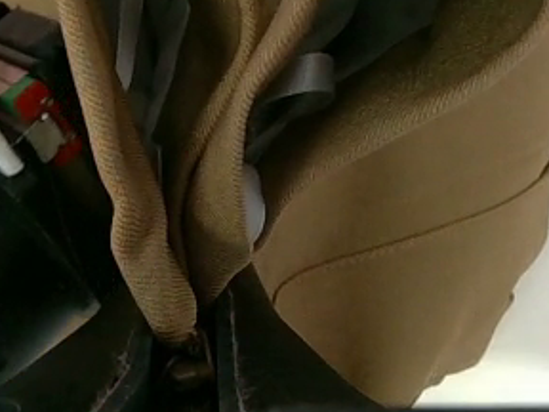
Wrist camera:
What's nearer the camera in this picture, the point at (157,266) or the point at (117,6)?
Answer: The point at (157,266).
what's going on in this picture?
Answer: a close-up of bunched tan fabric with a dark gripper at the bottom, some grey material behind it, and a few red and green bits off to the left.
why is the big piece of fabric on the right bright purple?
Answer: it's not purple, it's tan
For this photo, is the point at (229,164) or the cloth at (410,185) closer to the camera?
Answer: The point at (229,164).
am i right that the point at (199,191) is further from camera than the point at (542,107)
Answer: No.
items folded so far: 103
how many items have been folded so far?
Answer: 103 items have been folded so far.
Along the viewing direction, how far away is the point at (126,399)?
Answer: 7.8 cm.
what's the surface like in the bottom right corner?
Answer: plain and whitish
